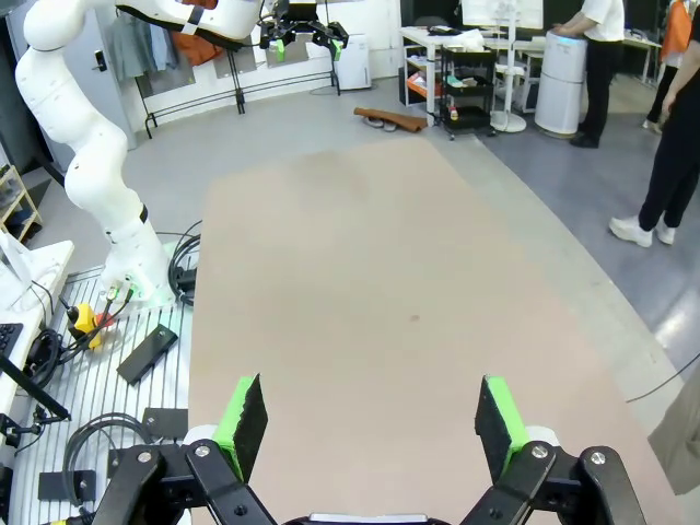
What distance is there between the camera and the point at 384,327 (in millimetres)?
589

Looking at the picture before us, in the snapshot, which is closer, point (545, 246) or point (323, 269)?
point (323, 269)

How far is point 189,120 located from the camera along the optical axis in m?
3.774

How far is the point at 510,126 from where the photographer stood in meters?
2.947

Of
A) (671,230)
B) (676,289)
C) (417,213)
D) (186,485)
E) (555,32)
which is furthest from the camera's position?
(555,32)

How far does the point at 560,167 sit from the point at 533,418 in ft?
8.493

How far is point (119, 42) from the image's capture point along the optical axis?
9.573ft

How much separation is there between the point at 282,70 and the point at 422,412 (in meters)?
4.095

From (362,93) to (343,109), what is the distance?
1.564ft

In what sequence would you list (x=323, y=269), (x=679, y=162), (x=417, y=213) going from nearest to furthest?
(x=323, y=269) → (x=417, y=213) → (x=679, y=162)

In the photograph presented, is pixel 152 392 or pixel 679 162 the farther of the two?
pixel 679 162

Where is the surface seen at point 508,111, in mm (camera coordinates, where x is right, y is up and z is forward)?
(1311, 1336, 2936)

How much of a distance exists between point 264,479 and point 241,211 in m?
0.585

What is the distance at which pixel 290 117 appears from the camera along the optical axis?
11.324 ft

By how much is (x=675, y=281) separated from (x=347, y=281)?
2.055 metres

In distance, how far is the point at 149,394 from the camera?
2.278ft

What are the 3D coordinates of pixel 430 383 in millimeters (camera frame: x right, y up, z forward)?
(108, -152, 514)

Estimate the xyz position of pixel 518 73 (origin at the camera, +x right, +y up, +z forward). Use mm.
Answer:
(1373, 1611, 2747)

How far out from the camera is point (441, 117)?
2948 mm

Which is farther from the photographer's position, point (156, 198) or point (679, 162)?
point (156, 198)

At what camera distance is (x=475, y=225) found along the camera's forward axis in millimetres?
739

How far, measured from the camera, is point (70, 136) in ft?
1.993

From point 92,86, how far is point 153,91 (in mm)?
729
